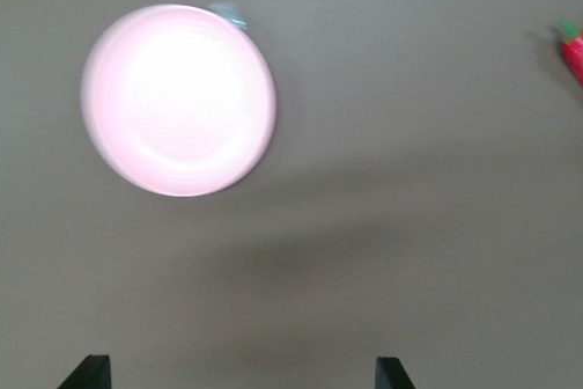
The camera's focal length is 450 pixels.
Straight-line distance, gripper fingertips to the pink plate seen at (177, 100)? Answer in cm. Roughly 37 cm
